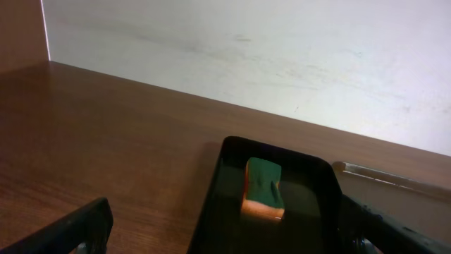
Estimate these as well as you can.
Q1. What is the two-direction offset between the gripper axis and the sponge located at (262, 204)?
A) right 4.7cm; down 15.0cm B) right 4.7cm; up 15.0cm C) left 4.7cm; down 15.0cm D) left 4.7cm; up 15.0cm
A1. A) right 4.7cm; down 15.0cm

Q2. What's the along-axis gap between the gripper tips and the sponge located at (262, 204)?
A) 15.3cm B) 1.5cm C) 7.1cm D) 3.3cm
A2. A) 15.3cm

